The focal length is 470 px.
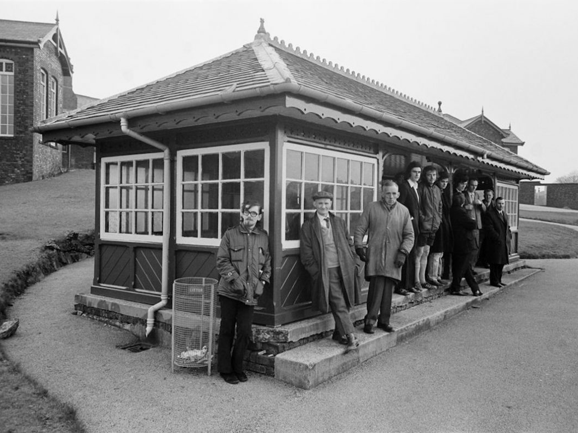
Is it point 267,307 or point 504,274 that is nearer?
point 267,307

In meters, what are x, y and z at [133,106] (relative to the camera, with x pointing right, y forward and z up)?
(-1.96, 5.93, 1.39)

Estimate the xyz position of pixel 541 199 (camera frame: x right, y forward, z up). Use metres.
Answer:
(33.10, 60.18, 2.23)

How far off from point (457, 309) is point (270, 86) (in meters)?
5.29

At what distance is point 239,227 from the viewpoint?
503 cm

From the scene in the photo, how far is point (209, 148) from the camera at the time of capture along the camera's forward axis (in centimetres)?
601

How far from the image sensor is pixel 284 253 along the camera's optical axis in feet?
18.0

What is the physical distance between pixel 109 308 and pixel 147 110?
11.1 ft

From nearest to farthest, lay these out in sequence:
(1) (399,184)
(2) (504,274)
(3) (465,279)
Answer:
(1) (399,184)
(3) (465,279)
(2) (504,274)

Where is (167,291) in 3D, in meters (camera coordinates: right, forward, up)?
(-1.68, 6.49, -1.04)

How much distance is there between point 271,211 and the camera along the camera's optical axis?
5.37 meters

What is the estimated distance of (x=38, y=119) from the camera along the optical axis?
69.8ft

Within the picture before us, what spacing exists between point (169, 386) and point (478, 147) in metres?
6.32

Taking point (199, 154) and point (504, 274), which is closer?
point (199, 154)

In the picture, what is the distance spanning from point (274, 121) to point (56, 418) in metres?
3.63

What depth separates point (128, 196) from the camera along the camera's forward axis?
23.6 ft

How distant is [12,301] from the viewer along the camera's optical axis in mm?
8235

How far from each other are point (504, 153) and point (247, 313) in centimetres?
938

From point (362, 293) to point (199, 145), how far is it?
3.17 meters

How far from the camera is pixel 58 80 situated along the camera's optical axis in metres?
24.3

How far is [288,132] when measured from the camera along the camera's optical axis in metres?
5.47

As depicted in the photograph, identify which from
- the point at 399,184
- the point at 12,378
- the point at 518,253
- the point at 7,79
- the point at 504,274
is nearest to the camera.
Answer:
the point at 12,378
